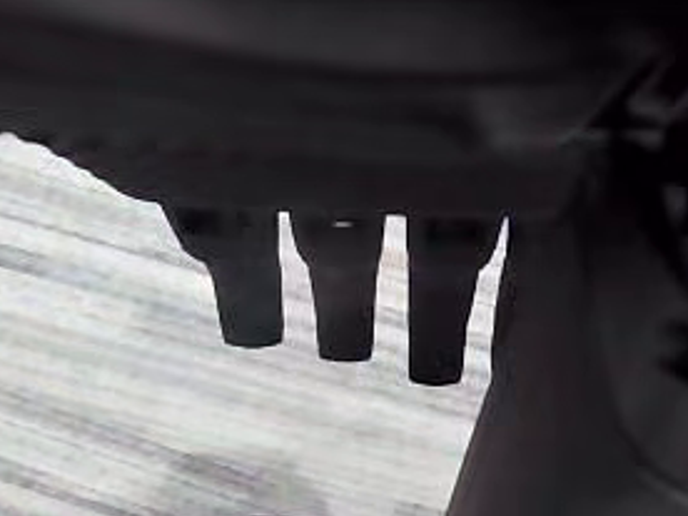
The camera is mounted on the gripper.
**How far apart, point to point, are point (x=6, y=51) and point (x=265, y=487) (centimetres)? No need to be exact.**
56 cm

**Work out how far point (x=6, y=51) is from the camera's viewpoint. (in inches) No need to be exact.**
2 in

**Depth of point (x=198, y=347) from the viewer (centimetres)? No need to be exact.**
62 cm

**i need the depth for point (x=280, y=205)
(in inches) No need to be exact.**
3 in

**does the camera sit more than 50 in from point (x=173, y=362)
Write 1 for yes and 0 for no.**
0

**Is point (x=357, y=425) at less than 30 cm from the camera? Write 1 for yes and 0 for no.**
0

